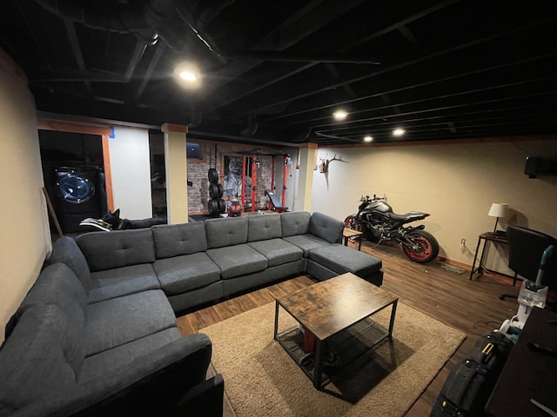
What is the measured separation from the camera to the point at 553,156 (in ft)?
10.8

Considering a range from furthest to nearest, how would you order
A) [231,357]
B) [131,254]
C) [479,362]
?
[131,254]
[231,357]
[479,362]

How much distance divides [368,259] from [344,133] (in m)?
2.64

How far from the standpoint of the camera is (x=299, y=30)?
1337 mm

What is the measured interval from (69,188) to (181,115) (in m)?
3.42

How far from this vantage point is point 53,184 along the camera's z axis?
183 inches

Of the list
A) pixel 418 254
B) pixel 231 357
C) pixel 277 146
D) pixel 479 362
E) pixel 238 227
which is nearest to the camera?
pixel 479 362

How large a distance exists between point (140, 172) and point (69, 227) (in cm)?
190

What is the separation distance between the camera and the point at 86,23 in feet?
3.87

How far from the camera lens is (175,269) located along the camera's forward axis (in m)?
2.55

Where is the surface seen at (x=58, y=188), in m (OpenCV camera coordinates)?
(-4.49, -0.42, 4.68)

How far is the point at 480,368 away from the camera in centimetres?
138

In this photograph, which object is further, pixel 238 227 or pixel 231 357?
pixel 238 227

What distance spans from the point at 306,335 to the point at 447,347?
1.39 meters

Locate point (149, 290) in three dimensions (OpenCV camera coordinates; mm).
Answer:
(-1226, 780, 2176)

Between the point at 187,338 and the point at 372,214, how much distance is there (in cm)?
454

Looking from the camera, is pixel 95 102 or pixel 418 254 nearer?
pixel 95 102

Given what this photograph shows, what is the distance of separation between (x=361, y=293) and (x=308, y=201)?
321cm

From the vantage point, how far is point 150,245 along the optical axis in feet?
9.01

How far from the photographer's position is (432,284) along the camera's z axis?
3457 millimetres

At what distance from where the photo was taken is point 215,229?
3.25 metres

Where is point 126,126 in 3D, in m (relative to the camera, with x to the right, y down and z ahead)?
(-3.18, -1.72, 4.81)

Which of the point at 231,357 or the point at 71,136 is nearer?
the point at 231,357
